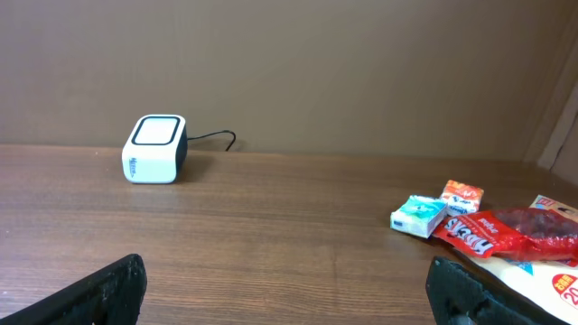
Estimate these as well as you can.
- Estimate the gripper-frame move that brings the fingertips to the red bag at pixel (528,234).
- Move 26.4 cm to the right, 13.3 cm down and 18.6 cm forward.
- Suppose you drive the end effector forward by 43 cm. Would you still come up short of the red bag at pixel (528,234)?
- no
